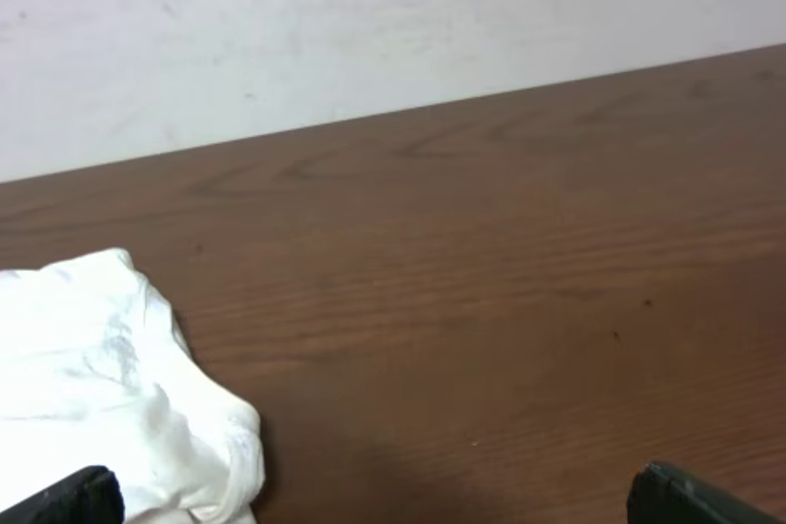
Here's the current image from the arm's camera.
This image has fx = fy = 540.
- the white garment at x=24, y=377 approach-axis distance ahead of gripper (inches): 5.2
- the white garment lateral side relative to the gripper: left
